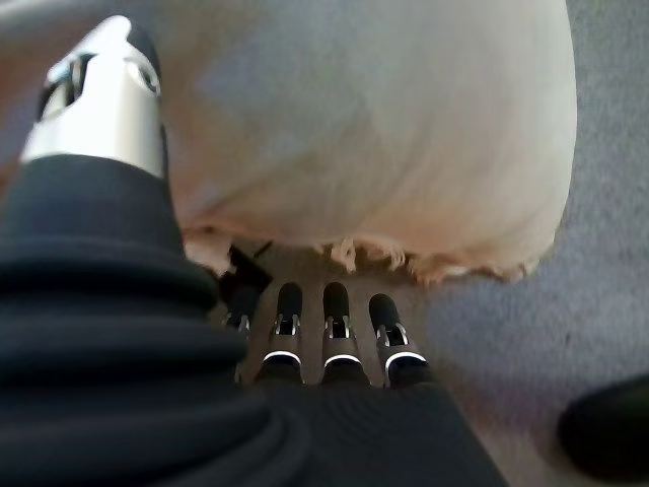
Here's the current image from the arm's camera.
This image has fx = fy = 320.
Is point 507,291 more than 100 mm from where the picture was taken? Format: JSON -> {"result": true}
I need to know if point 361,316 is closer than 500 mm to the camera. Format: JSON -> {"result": true}
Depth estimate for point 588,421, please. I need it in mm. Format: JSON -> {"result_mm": 212}
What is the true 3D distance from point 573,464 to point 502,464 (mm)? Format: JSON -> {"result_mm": 44}
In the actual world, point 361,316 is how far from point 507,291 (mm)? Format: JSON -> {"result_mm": 119}
